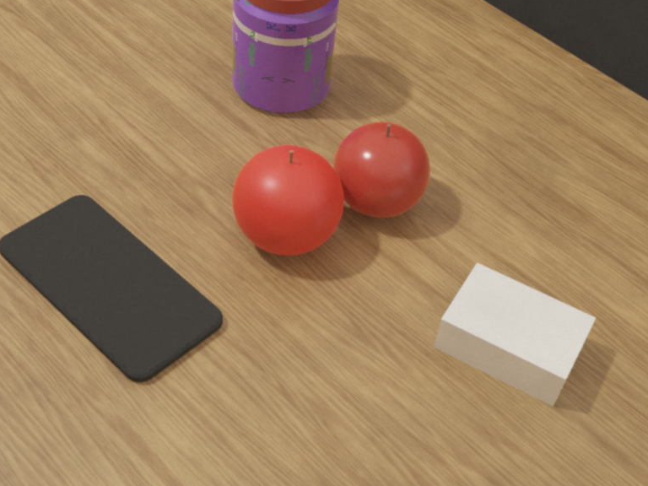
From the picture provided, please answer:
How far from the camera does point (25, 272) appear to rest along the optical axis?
2.140ft

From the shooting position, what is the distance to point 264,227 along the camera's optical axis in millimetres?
647

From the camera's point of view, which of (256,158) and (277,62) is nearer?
(256,158)

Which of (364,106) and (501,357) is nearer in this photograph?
(501,357)

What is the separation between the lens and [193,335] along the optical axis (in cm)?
62.8

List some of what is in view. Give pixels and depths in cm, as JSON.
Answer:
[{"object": "block", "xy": [514, 333], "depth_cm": 62.0}, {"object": "phone", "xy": [111, 287], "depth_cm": 64.9}]

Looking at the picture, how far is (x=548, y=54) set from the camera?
0.878 m

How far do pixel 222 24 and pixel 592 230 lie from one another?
0.375 meters

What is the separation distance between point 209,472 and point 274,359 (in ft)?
0.297

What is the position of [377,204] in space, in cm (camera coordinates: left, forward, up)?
(-3.8, 68.7, 2.7)

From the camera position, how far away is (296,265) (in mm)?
685

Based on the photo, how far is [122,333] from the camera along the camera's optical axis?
0.624 metres

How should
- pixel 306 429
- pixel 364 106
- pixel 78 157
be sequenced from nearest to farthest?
pixel 306 429, pixel 78 157, pixel 364 106

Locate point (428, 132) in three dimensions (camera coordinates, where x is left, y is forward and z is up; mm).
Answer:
(-85, 793, 91)

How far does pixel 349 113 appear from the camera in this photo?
0.801 metres

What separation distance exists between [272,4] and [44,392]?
322mm

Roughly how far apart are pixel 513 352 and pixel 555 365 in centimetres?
2.7

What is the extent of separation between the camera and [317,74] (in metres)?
0.771
